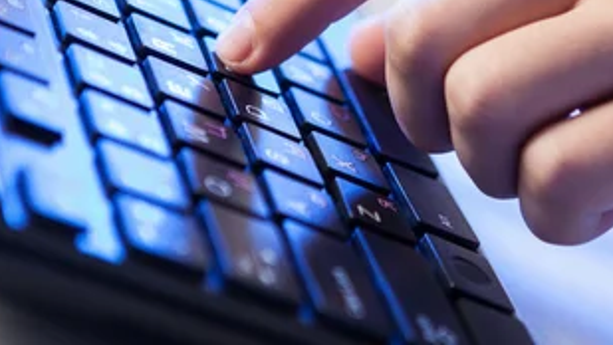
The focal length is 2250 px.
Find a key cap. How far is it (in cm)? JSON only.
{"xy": [338, 282], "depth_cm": 33.5}
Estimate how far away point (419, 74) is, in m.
0.379
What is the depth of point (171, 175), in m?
0.339
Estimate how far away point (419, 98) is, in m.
0.382
